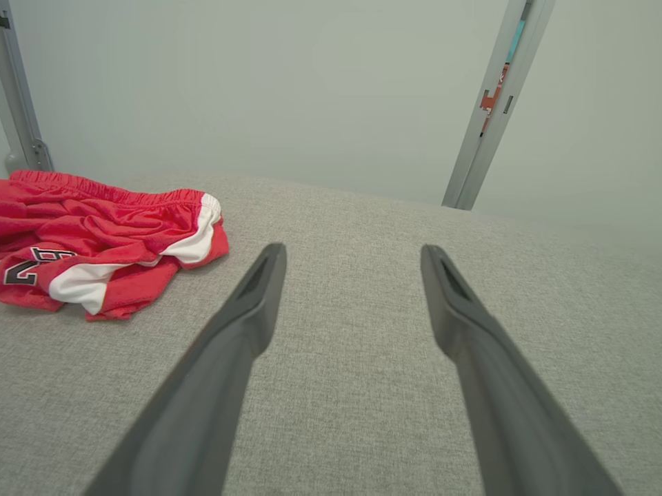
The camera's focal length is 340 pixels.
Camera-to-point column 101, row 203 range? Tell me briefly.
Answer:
Maybe 0.276 meters.
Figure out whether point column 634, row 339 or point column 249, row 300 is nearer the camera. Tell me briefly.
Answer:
Point column 249, row 300 is closest.
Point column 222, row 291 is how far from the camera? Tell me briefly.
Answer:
0.270 meters.
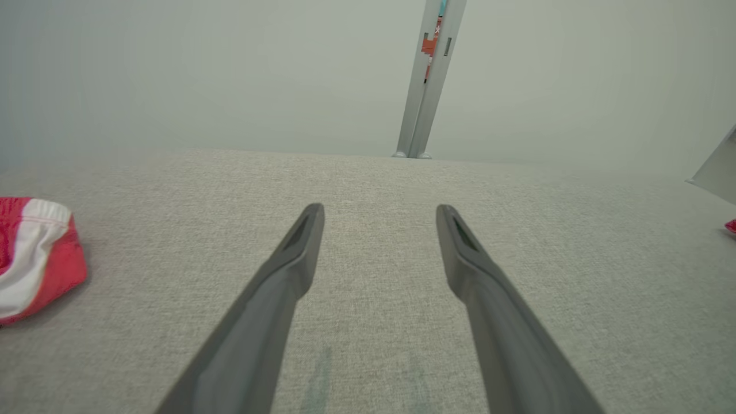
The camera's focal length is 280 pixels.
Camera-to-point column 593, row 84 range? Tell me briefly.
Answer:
Maybe 0.660 meters.
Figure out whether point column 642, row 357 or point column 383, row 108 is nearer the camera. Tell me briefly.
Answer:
Point column 642, row 357 is closest.
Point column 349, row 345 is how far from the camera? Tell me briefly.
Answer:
0.157 meters.
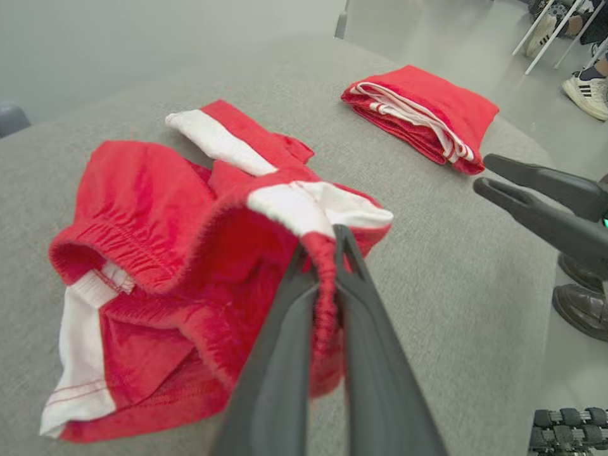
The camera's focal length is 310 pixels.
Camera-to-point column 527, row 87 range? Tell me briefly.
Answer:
Maybe 1.617 meters.
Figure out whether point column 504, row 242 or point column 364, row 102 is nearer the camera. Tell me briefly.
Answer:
Point column 504, row 242 is closest.
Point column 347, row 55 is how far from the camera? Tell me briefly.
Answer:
0.510 meters.
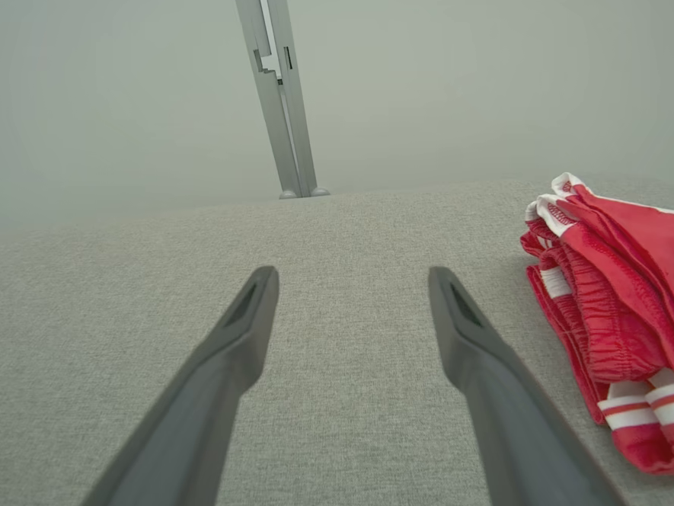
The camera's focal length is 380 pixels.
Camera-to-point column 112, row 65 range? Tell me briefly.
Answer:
Maybe 0.656 meters.
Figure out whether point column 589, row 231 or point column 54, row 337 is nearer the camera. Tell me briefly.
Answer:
Point column 589, row 231 is closest.
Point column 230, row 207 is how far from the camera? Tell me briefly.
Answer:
0.481 meters.
